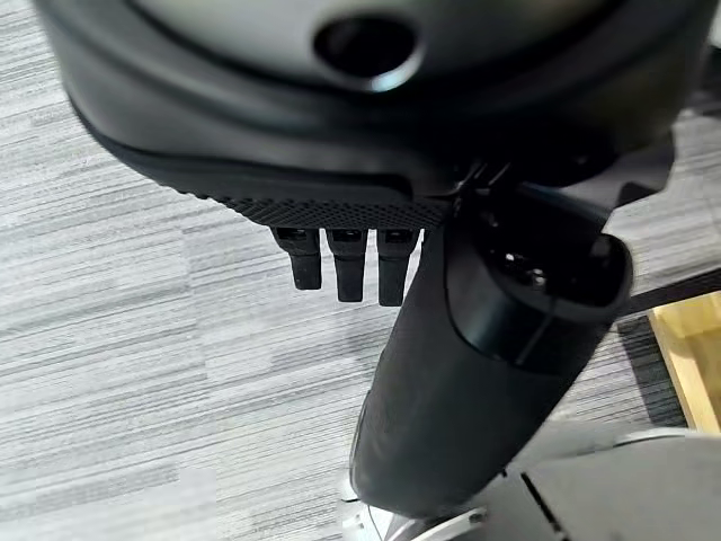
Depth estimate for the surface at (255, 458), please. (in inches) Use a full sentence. The z-distance from the camera to the surface at (255, 458) is 20.3 inches.
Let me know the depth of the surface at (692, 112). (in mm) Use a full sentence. In this image, the depth of the surface at (692, 112) is roughly 605 millimeters.
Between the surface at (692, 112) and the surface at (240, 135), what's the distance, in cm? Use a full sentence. From the surface at (692, 112) to the surface at (240, 135) it is 85.4 centimeters.
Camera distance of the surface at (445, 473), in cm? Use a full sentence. In camera coordinates, the surface at (445, 473) has a depth of 8.4 centimeters.
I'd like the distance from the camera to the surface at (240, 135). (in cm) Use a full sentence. The surface at (240, 135) is at a depth of 5.2 centimeters.
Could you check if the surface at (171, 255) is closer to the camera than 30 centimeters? no
